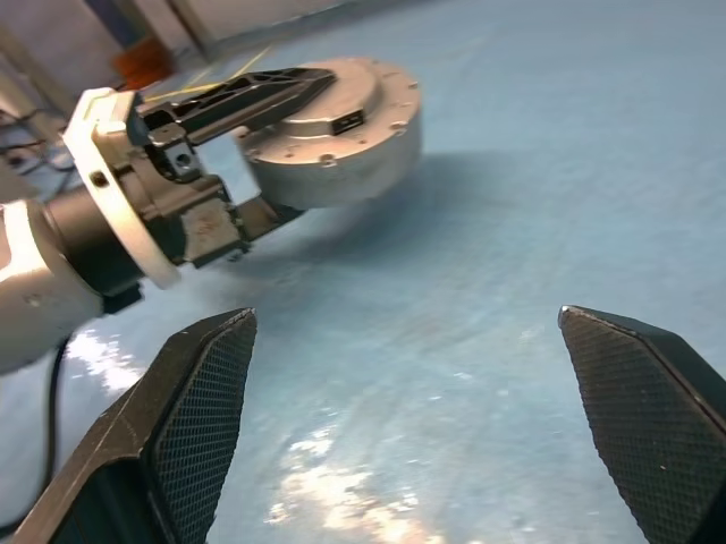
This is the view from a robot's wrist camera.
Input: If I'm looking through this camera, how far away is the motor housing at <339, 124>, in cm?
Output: 19.1 cm
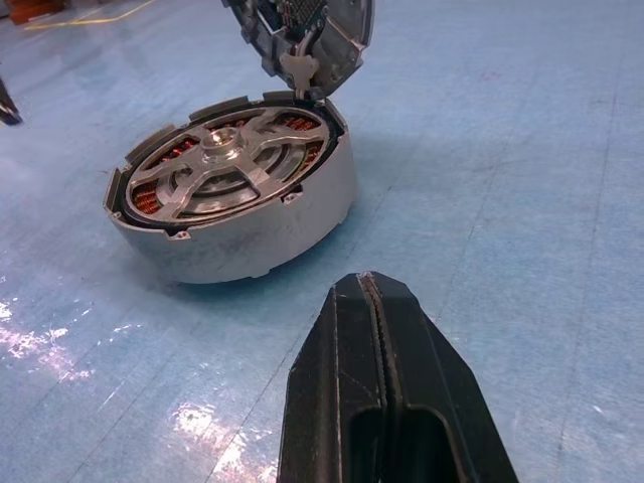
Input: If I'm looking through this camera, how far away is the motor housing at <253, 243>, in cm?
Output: 13.7 cm
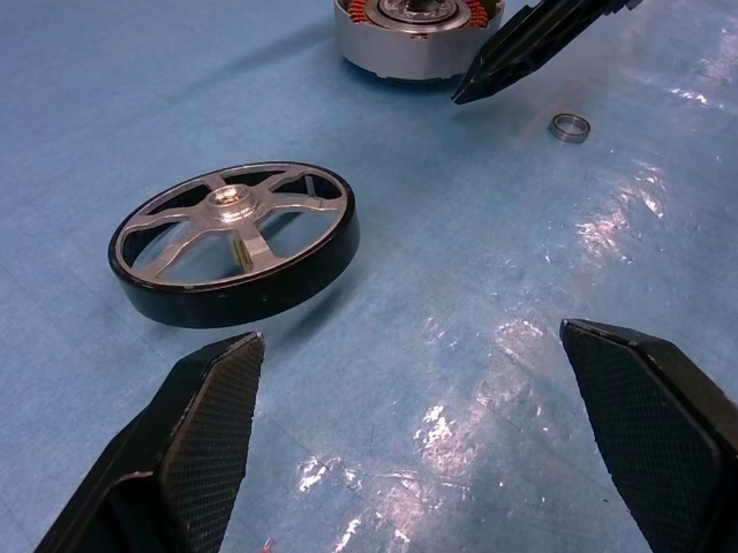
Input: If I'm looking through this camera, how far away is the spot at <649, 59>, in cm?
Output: 29.6 cm
